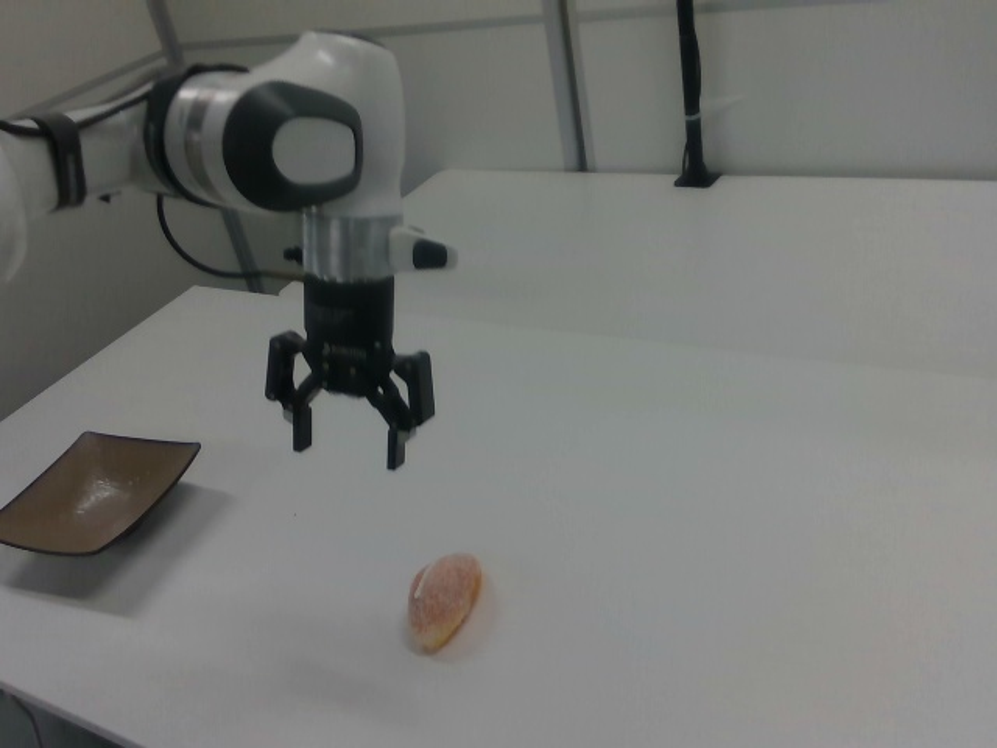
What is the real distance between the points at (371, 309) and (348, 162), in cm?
12.6
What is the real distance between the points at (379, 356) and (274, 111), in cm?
22.3
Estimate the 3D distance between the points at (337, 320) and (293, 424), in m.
0.129
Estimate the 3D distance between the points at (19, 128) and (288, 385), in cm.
30.7
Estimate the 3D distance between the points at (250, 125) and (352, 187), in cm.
10.5
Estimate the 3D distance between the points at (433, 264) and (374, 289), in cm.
5.5
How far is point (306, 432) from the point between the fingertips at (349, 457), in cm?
4.6
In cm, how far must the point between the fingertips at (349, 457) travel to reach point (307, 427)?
4.8
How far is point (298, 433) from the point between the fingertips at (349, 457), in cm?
5.0
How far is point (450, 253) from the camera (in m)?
0.786
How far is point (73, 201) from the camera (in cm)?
67.0
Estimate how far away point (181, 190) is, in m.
0.707
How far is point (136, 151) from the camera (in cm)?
69.8
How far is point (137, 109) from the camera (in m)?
0.694
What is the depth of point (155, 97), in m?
0.694
